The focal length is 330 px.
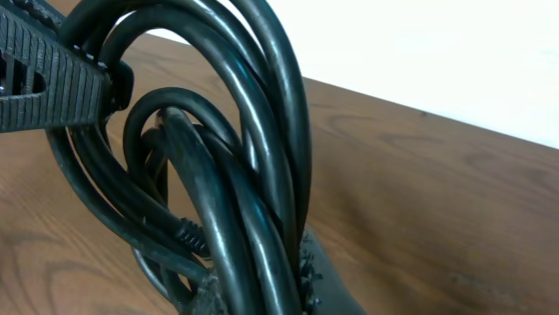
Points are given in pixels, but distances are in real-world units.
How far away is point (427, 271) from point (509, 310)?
0.309ft

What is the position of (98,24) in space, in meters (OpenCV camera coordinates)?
(-0.051, -0.037, 0.087)

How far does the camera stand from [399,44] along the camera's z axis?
58.1cm

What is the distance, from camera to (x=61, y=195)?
1.720ft

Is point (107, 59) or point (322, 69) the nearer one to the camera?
point (107, 59)

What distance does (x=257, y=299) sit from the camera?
6.2 centimetres

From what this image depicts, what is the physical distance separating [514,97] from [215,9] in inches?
24.79

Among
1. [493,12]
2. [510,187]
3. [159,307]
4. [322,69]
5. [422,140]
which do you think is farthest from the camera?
[322,69]

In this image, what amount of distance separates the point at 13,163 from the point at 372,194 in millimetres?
644

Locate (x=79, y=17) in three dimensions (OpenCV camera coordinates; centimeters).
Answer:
(-5.5, -3.8, 8.5)

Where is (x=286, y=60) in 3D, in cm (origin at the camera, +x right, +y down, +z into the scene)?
(0.2, -2.0, 6.8)

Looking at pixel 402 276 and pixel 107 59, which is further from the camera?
pixel 402 276

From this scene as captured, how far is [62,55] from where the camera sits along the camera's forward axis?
0.282 ft

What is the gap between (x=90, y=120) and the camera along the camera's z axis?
0.09 metres

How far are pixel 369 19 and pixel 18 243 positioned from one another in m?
0.68

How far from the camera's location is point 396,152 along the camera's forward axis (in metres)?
0.57

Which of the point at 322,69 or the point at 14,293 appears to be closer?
the point at 14,293

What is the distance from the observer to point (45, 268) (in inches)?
17.44

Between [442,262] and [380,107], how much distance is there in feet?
1.05

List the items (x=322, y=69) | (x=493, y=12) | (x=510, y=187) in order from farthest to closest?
1. (x=322, y=69)
2. (x=510, y=187)
3. (x=493, y=12)

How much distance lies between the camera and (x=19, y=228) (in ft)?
1.59

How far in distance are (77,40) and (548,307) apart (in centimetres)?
53.7

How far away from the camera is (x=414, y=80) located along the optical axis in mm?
612
